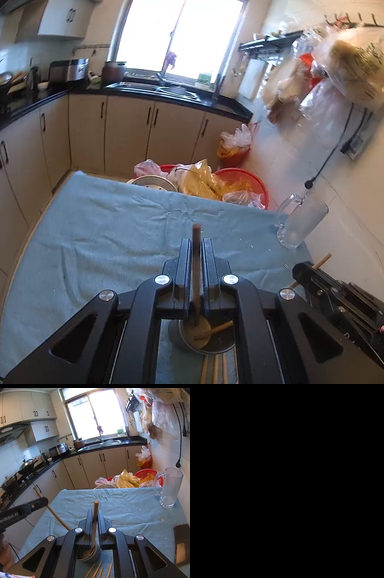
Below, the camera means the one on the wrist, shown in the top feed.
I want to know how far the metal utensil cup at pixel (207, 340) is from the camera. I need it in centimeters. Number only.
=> 15.5
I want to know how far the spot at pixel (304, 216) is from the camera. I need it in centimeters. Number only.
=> 39.0
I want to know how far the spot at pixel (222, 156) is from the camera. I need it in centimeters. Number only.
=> 119.9
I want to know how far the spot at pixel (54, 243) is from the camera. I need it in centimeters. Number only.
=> 27.1
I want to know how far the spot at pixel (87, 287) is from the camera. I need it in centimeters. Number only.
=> 23.8
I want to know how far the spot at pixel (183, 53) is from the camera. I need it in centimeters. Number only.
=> 140.8
